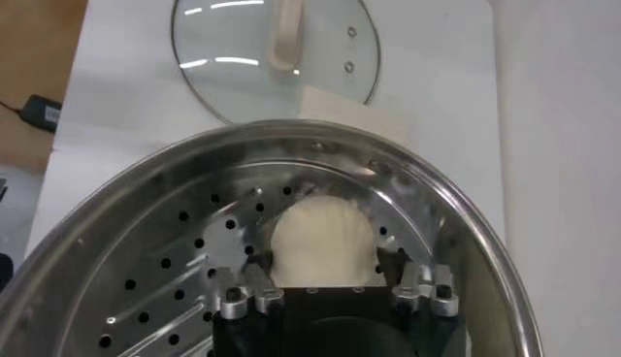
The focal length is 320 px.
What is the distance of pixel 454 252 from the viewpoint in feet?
0.796

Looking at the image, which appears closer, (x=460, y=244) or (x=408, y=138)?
(x=460, y=244)

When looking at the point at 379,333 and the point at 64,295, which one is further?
the point at 64,295

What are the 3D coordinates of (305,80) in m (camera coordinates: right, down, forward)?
(-0.010, -0.141, 0.432)

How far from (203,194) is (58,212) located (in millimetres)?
228

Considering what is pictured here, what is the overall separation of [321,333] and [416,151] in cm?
36.7

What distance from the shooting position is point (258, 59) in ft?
1.391

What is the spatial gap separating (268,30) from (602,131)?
439 millimetres

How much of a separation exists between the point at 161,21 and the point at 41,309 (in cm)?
37.5

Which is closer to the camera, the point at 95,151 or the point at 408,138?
the point at 95,151

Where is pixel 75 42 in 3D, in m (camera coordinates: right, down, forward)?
(-0.791, -0.474, 1.053)

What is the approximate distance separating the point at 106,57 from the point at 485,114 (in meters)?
0.533

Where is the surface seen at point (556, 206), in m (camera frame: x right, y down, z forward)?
(0.324, 0.029, 0.420)

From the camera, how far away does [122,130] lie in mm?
372

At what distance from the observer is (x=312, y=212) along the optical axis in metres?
0.235

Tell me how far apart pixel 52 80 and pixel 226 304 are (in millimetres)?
1241

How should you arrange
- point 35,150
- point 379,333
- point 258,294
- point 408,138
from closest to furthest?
point 379,333, point 258,294, point 408,138, point 35,150

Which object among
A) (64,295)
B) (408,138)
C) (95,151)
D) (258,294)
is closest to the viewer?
(258,294)

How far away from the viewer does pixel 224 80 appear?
40.6 cm

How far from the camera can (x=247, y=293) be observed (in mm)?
155

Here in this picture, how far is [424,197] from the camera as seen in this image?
0.219 meters

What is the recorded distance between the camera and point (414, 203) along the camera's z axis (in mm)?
229

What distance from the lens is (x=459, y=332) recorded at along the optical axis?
0.140 metres
